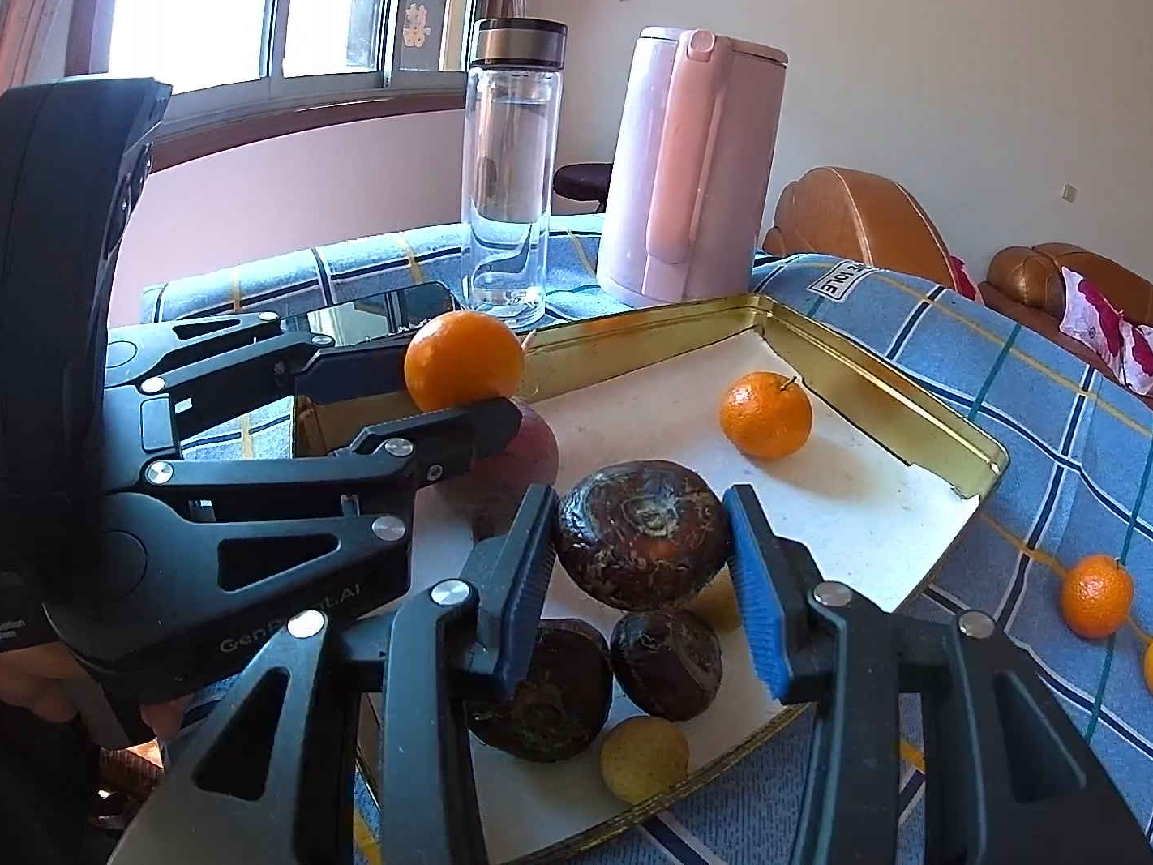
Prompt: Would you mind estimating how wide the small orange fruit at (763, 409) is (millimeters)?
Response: Roughly 47 millimetres.

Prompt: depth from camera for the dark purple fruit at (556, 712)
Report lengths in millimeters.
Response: Roughly 105 millimetres.

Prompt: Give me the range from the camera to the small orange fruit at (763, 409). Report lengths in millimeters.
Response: Roughly 233 millimetres.

